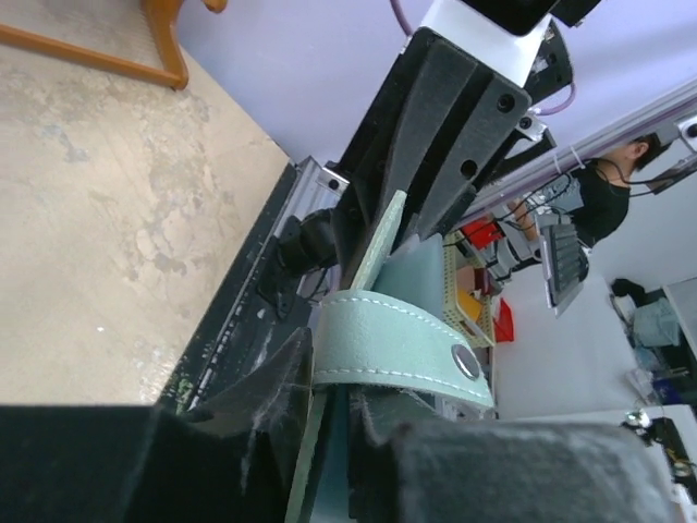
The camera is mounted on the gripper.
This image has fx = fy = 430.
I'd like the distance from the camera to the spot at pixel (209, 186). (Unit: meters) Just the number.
0.687
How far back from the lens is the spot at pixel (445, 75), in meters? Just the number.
0.183
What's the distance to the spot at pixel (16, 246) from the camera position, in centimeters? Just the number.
44.2
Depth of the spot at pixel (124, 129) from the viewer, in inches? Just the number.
23.8
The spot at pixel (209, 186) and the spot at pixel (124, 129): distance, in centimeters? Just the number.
14.4
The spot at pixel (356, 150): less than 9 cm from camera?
No
